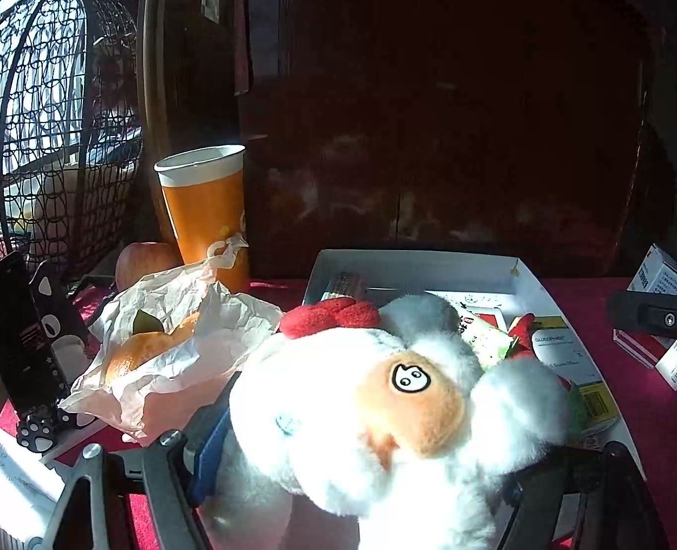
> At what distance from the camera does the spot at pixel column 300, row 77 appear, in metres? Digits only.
0.258
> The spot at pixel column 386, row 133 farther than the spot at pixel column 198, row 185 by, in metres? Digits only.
0.063
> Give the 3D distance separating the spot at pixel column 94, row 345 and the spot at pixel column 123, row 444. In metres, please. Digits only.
0.084
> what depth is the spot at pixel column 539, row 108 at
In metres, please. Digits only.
0.256
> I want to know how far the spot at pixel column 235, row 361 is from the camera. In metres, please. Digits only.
0.169
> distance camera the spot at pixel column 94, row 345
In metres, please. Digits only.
0.183
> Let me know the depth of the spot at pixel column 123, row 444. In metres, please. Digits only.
0.176
